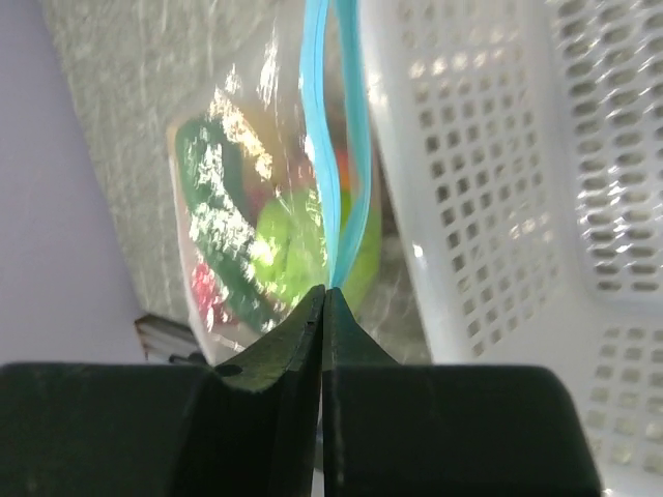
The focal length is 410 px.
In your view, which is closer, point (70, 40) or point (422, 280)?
point (422, 280)

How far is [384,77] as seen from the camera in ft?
0.51

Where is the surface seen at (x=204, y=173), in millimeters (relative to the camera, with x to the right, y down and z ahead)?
(-70, -38, 212)

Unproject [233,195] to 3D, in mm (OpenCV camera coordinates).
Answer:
(-53, -26, 205)

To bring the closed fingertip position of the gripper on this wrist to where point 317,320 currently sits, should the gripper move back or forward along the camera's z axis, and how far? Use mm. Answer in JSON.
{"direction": "back", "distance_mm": 41}

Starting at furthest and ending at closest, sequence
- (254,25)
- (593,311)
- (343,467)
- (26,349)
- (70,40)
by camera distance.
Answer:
1. (26,349)
2. (70,40)
3. (254,25)
4. (593,311)
5. (343,467)

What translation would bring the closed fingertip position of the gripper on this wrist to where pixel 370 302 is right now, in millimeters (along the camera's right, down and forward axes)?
(31, 29, 196)

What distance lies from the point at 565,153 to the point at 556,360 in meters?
0.11

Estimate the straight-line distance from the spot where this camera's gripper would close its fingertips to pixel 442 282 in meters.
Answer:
0.05

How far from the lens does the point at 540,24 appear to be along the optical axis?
7.77 inches

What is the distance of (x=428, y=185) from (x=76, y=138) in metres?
0.68

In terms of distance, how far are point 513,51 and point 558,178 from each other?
0.227 feet

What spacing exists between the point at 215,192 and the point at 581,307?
20.7 centimetres

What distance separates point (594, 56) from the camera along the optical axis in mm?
191

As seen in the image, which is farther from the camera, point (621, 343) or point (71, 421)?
point (621, 343)

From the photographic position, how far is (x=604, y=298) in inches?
8.68

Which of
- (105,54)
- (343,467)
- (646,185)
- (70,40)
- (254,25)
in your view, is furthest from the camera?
(70,40)

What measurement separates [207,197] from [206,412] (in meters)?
0.19

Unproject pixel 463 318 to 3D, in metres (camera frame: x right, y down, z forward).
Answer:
(0.055, 0.032, 0.179)

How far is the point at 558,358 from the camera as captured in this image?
0.20 m

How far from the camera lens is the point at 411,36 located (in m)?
0.16

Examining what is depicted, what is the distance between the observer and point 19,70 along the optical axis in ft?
1.95

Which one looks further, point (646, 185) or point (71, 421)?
point (646, 185)

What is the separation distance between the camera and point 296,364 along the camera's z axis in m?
0.08

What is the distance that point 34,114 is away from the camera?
610mm

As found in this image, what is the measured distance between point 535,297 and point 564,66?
0.12 meters

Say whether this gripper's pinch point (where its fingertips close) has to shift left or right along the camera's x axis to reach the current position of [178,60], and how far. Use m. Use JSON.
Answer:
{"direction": "left", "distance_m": 0.159}
